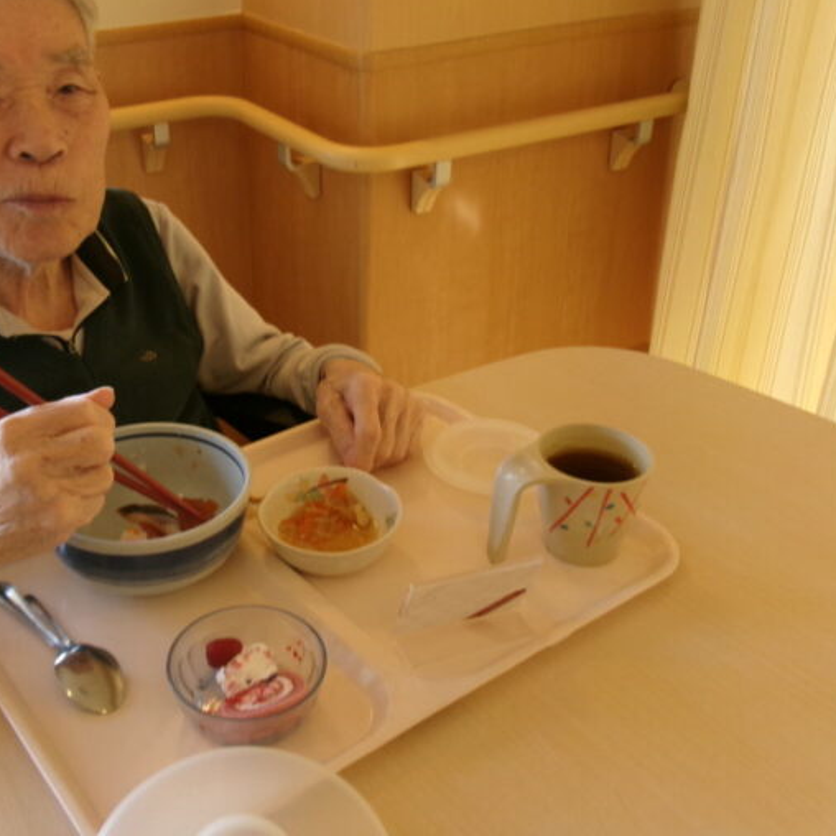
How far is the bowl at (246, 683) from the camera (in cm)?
65.1
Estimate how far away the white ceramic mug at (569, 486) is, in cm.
78.7
